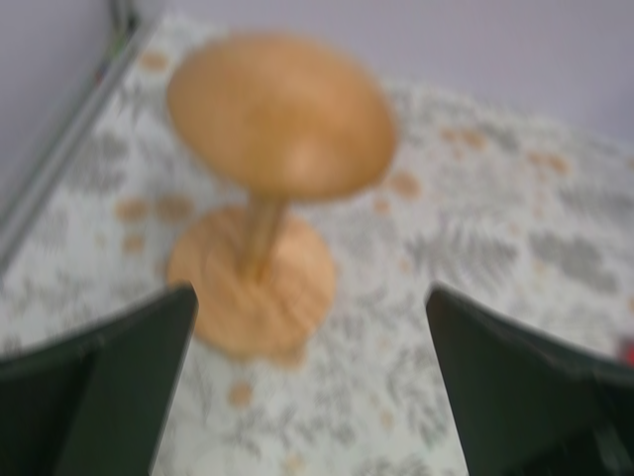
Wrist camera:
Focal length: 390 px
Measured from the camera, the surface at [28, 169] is 381 mm away.
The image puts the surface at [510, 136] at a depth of 611 mm.
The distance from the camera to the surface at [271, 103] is 166 mm.
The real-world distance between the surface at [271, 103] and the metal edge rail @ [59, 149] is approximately 346 mm.
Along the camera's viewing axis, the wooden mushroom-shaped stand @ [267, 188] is 165 mm out.
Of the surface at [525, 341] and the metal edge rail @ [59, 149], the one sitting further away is the metal edge rail @ [59, 149].
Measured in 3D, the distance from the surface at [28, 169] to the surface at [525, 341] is 458 mm.
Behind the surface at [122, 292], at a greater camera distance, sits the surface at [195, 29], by 224 mm.
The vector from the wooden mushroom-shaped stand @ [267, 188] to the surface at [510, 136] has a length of 572 mm.
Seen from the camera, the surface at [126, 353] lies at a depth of 96 mm.
